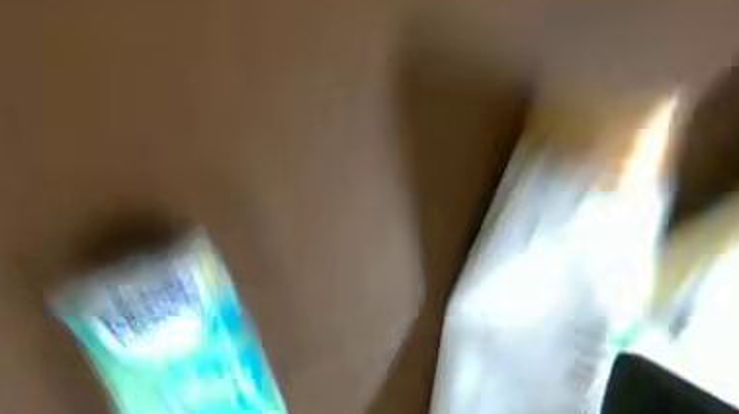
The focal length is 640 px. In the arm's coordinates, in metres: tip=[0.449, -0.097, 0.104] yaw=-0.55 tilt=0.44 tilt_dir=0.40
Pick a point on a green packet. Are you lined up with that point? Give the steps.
Green packet: pixel (151, 313)
Spot straight below the gripper: (207, 252)
Error right in the image ≈ -0.017 m
Error up in the image ≈ -0.015 m
Image right, in the arm's axes = (cos(yaw), sin(yaw)) = (cos(-0.55), sin(-0.55)) = (0.853, -0.523)
Image up, in the arm's axes = (-sin(yaw), cos(yaw)) = (0.523, 0.853)
Move = error right * image right + error up * image up = -0.017 * (0.853, -0.523) + (-0.015) * (0.523, 0.853) = (-0.022, -0.004) m
New position = tip + move = (0.449, -0.097) + (-0.022, -0.004) = (0.427, -0.101) m
Distance to move = sqrt((-0.022)^2 + (-0.004)^2) = 0.022 m
Lined up (within 0.02 m)? 0.022 >= 0.02, so no
